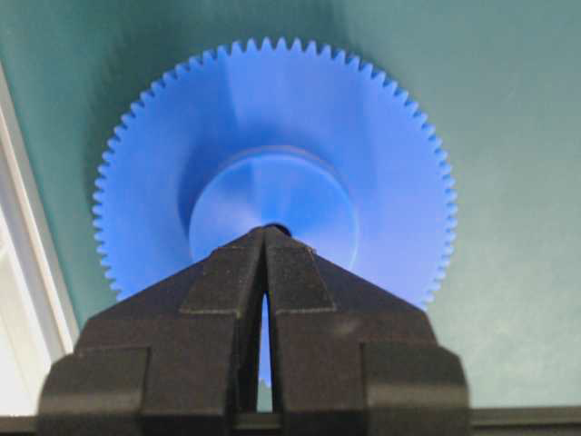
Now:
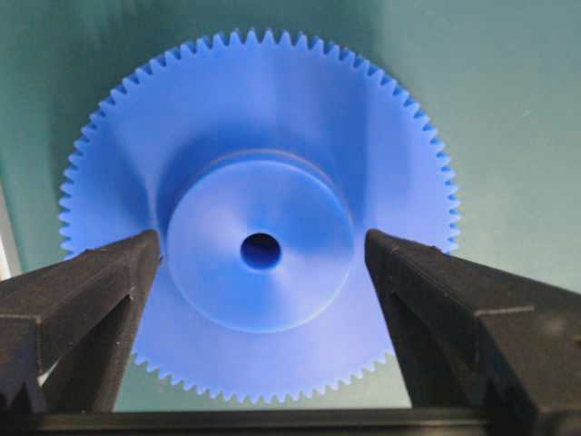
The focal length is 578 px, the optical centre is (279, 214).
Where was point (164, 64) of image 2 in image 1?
[176, 78]
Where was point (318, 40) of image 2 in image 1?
[311, 42]
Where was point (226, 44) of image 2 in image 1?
[229, 55]
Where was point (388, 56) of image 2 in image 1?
[377, 53]
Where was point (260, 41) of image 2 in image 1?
[258, 49]
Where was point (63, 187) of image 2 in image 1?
[94, 196]
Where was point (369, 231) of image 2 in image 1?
moved
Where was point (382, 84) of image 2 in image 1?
[372, 77]
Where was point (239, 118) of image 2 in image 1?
[245, 120]
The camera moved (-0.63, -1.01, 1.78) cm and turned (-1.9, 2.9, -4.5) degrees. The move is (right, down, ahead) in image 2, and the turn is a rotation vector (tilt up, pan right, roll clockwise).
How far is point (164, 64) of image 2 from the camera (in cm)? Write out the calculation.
Match in image 1: (176, 78)
Lens distortion: small
Corrected for the turn = (176, 78) rotated by (1.9, -2.9, 4.5) degrees = (157, 47)
Shift in y = 47 - 64 = -17 px
Pixels from centre = 47 - 214 = -167 px
Depth = (focal length * move down - pixels from centre * move ahead) / shift = (578 * (-1.01) - (-167) * 1.78) / (-17) = (-583.78 - (-297.26)) / (-17) = -286.52 / (-17) = 16.9 cm
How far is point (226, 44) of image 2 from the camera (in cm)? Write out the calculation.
Match in image 1: (229, 55)
Lens distortion: small
Corrected for the turn = (229, 55) rotated by (1.9, -2.9, 4.5) degrees = (212, 29)
Shift in y = 29 - 44 = -15 px
Pixels from centre = 29 - 214 = -185 px
Depth = (focal length * move down - pixels from centre * move ahead) / shift = (578 * (-1.01) - (-185) * 1.78) / (-15) = (-583.78 - (-329.3)) / (-15) = -254.48 / (-15) = 17.0 cm
